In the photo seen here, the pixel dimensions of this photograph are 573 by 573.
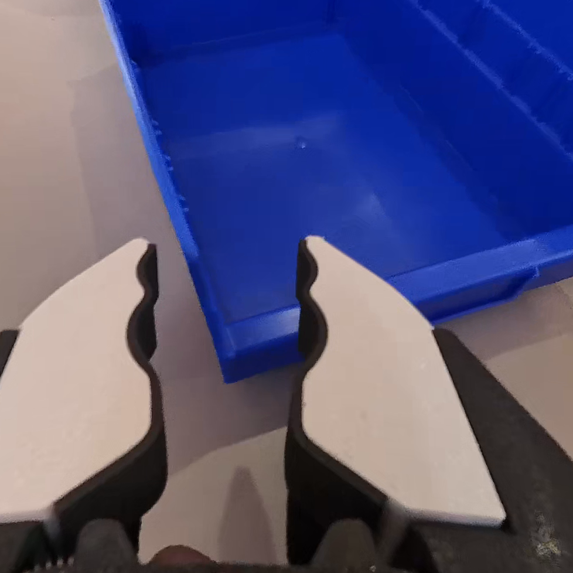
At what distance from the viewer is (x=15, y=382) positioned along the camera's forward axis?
0.248 ft

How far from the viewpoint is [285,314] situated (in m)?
0.176

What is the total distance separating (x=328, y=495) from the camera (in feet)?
0.235

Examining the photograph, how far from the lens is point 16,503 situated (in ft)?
0.194

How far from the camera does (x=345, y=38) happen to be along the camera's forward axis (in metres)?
0.380

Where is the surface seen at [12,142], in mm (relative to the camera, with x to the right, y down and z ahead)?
(-183, -95, 292)

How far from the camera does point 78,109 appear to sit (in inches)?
12.35

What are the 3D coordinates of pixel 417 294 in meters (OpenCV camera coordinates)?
(0.048, 0.003, 0.184)

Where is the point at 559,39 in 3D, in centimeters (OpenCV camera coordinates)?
(13.1, -12.0, 24.5)

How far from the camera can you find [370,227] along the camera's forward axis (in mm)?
279

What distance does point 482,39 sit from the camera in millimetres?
282

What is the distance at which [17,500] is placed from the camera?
6.0cm
